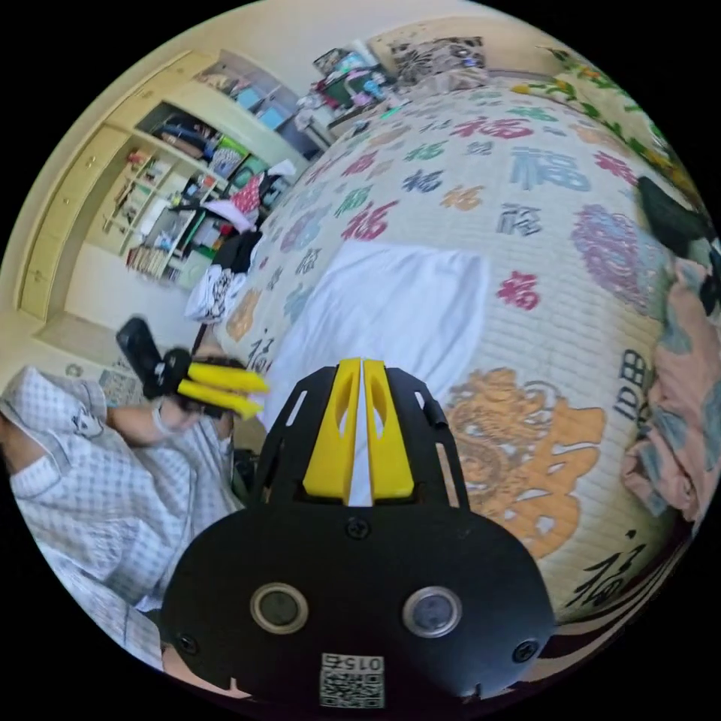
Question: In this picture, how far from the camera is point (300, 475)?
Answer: 6.2 cm

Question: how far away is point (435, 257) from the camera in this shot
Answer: 24.7 cm

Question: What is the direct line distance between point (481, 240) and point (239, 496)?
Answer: 66.9 cm

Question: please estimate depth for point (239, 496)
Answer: 39.6 cm

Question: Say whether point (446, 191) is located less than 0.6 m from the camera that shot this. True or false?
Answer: true

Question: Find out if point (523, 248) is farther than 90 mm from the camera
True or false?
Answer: true

